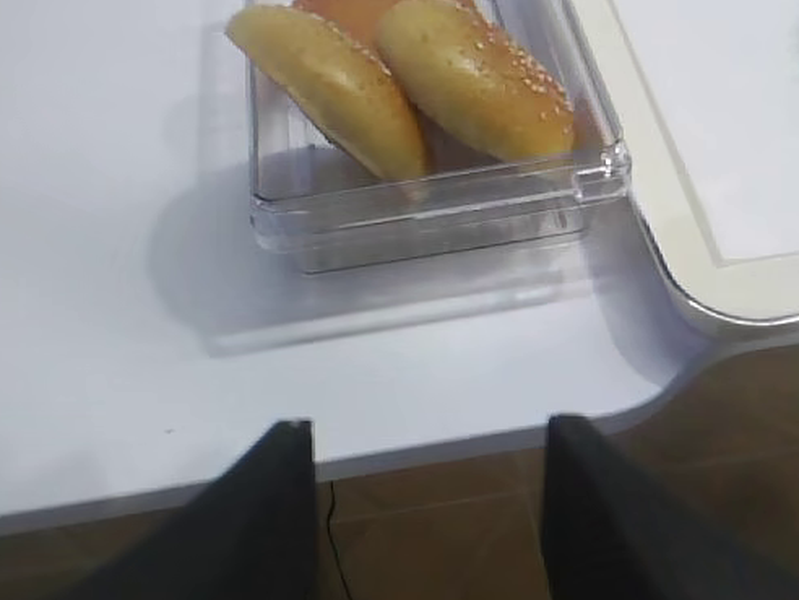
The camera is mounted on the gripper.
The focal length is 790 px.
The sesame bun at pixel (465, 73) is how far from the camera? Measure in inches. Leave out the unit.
11.2
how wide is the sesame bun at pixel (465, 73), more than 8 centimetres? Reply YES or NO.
NO
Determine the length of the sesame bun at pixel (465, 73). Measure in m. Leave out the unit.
0.082
